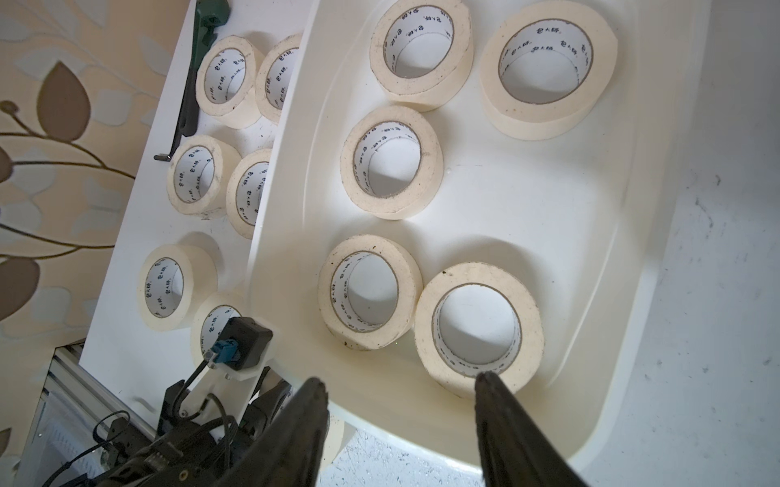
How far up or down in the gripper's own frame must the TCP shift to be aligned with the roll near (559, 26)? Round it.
up 14 cm
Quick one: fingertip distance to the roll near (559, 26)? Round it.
roughly 34 cm
